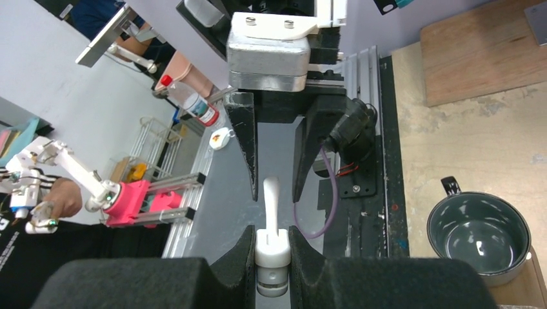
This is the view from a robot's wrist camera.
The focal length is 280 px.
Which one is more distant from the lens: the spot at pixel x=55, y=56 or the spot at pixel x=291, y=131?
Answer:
The spot at pixel x=55, y=56
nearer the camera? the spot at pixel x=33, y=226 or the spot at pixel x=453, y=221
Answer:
The spot at pixel x=453, y=221
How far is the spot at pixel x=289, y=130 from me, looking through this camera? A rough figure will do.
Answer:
72 centimeters
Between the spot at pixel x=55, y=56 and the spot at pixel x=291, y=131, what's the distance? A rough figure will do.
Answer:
241 centimeters
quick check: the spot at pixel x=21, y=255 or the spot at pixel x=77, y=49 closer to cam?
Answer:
The spot at pixel x=21, y=255
